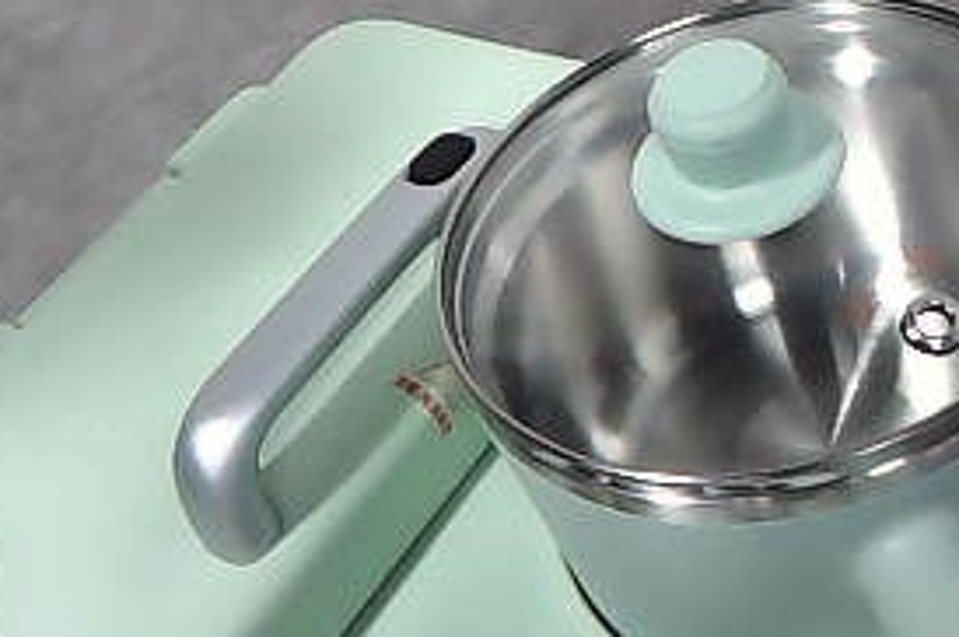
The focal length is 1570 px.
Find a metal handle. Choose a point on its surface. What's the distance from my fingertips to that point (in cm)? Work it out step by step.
Where the fingertips would meet: at (576, 562), depth: about 12.3 cm
Metal handle: at (236, 407), depth: about 40.5 cm
Ahead = object depth - fingertip depth = 40.5 - 12.3 = 28.2 cm
Right of the fingertips: about -8.5 cm
Down from the fingertips: about 2.8 cm
Distance = sqrt(ahead^2 + right^2 + down^2) = sqrt(28.2^2 + (-8.5)^2 + 2.8^2) = 29.6 cm
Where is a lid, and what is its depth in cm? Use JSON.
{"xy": [789, 250], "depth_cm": 34.4}
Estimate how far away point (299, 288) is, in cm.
42.5
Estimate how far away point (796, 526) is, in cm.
31.9
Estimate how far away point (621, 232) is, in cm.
38.0
